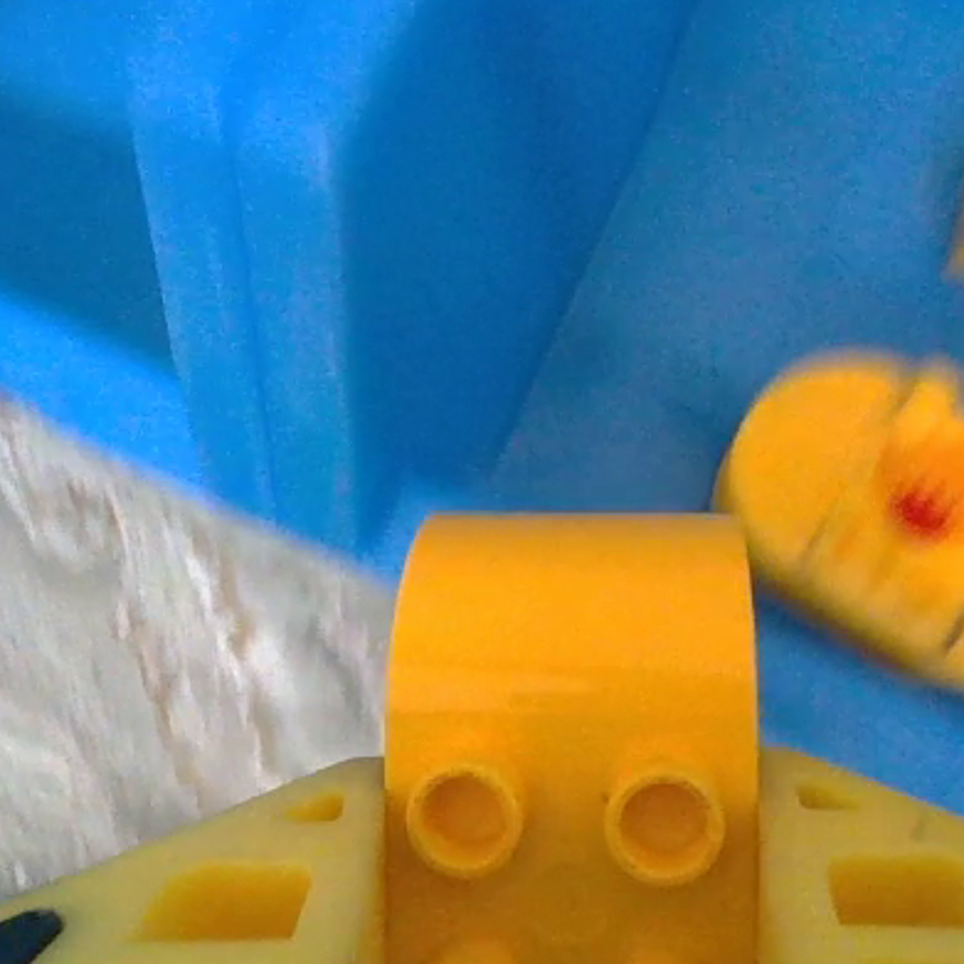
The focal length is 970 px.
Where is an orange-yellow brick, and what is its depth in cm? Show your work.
Location: (570, 846)
Edge pixels: (385, 774), (755, 774)
Size in pixels = 755 - 385 = 370 px
Actual size ≈ 3.0 cm
Depth = focal length * actual size / size in pixels = 970 * 3.0 / 370 = 7.9 cm
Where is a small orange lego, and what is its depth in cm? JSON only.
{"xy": [923, 516], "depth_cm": 14.9}
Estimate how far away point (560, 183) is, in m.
0.157
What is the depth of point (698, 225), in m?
0.196
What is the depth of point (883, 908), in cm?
7.1
